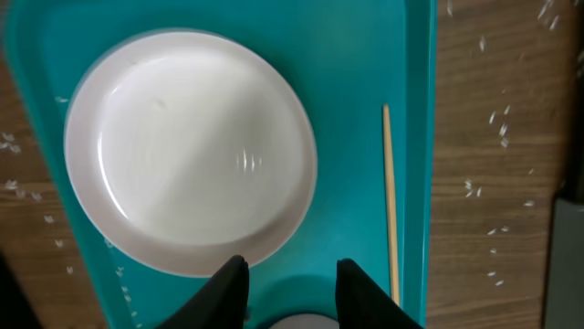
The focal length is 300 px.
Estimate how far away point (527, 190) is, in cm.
25.4
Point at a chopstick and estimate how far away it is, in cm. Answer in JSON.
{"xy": [391, 201], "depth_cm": 25.2}
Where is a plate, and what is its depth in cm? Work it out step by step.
Position in the image: (191, 150)
Edge pixels: (71, 182), (309, 123)
Apparent size = √((309 - 71)² + (182 - 123)²) = 245 px
Real size ≈ 19.8 cm
Distance from the camera = focal length · real size / apparent size = 300 · 19.8 / 245 = 24.2 cm
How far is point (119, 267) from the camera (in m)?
0.281
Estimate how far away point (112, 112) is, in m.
0.231
